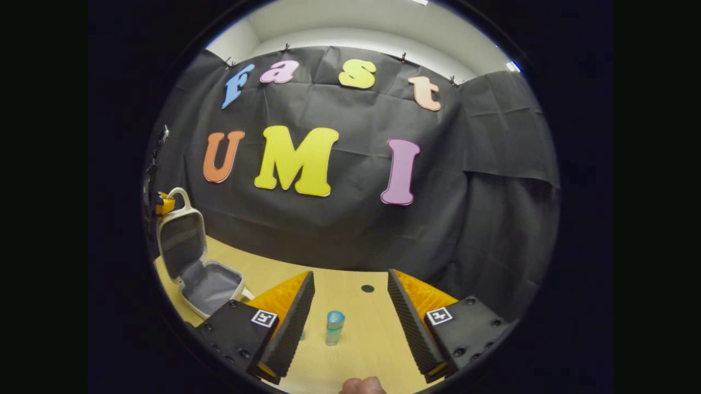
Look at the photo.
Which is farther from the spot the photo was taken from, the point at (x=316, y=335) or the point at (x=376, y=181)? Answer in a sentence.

The point at (x=376, y=181) is the farther one.

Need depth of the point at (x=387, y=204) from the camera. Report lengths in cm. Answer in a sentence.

It's roughly 76.2 centimetres from the lens.

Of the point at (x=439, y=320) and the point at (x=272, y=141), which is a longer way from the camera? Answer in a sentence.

The point at (x=272, y=141) is farther.

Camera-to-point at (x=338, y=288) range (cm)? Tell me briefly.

Approximately 64.2 centimetres.

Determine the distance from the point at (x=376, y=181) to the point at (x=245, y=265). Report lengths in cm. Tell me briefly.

69.8 centimetres

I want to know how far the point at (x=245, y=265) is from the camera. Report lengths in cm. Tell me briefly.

Depth: 65.9 centimetres.

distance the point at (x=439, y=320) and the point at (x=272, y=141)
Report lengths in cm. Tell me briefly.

Just about 85.2 centimetres.

